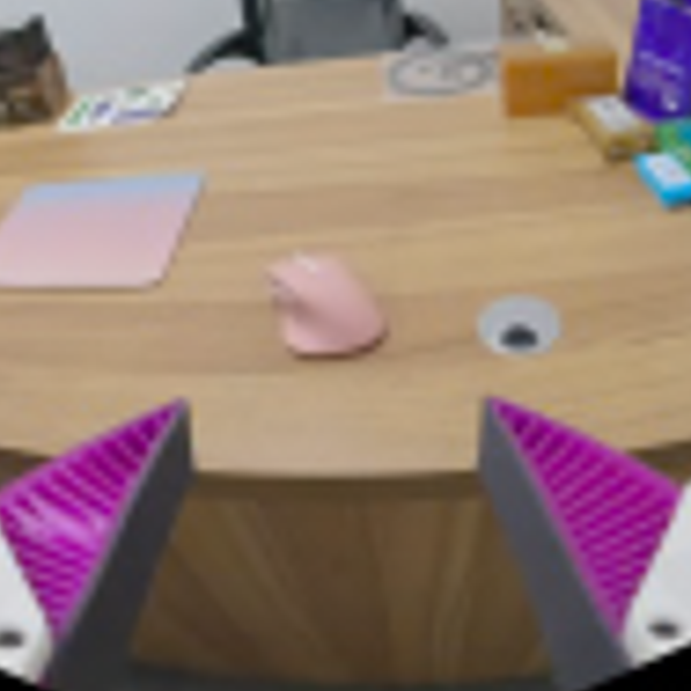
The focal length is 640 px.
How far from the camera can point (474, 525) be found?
1.693ft

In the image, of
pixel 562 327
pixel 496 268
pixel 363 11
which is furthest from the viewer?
pixel 363 11

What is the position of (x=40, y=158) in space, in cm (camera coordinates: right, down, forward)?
(-45.2, -25.5, 84.6)

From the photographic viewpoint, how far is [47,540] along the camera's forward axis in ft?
0.331

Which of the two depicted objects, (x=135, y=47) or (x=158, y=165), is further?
(x=135, y=47)

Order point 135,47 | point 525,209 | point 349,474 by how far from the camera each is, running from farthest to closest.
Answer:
1. point 135,47
2. point 525,209
3. point 349,474

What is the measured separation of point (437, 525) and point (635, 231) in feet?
1.067

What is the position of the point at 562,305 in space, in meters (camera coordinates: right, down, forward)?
(0.181, -0.027, 0.520)

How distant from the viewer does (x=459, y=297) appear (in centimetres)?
54.6

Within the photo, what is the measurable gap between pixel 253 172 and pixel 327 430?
0.391 m

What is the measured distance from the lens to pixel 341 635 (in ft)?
2.554

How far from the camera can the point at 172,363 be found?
1.738 ft

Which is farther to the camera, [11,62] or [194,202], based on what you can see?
[11,62]

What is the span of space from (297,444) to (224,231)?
289mm

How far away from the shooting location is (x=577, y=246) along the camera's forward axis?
568mm

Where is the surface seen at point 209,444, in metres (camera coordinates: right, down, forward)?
(-0.098, 0.077, 0.468)

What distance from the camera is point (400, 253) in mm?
597

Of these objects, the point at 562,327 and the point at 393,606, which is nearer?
the point at 562,327

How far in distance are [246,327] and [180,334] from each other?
0.195 feet

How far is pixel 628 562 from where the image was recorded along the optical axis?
0.096m

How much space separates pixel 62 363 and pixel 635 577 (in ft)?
1.764

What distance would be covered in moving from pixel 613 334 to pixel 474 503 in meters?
0.171

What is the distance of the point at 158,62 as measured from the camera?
81.21 inches
